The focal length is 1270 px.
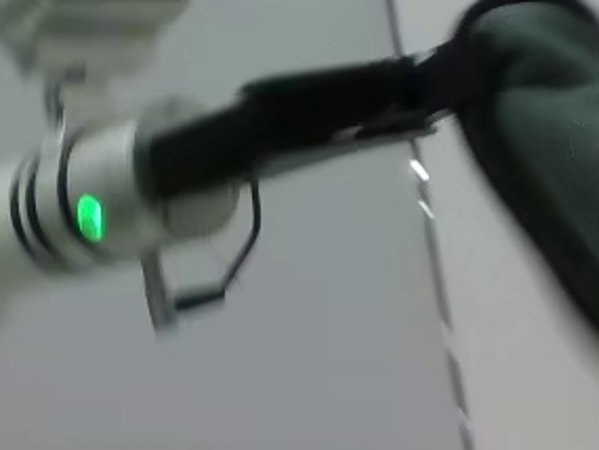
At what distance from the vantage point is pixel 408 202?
1.002 metres

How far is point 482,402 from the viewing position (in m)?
0.966

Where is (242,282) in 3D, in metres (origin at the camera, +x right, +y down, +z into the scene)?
(-0.042, 0.043, 0.945)

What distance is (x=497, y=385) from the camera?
37.50 inches

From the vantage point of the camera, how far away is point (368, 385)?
3.163 ft

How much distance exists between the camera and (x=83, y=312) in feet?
2.952

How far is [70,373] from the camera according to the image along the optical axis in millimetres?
890

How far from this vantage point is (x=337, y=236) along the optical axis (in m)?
0.977

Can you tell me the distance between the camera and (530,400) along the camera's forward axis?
36.48 inches

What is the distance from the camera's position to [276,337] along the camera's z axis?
3.101 feet

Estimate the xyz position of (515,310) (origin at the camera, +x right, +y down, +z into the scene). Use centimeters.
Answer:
(15.3, 6.0, 93.1)

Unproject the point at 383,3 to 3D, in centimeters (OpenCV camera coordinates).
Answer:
(6.9, -18.1, 103.5)
